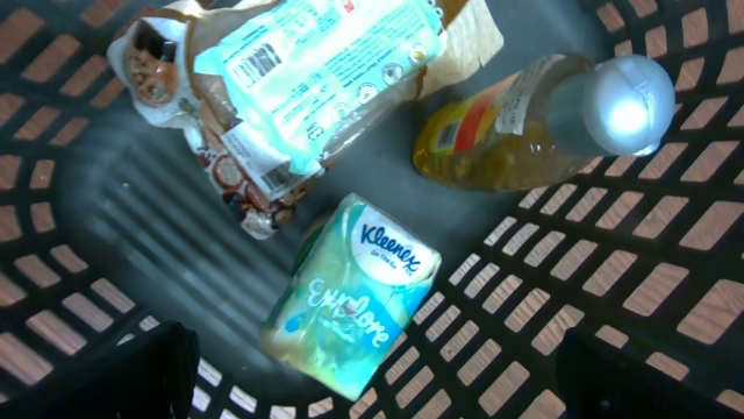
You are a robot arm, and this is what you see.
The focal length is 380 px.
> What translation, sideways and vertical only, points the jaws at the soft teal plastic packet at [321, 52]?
Left: 0.027 m / up: 0.059 m
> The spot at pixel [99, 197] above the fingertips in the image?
Yes
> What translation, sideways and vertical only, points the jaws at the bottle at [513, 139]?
Right: 0.056 m / up: 0.032 m
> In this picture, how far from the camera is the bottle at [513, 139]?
0.148 m
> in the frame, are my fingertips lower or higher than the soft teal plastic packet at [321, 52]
Lower
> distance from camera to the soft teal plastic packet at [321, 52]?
0.201 m
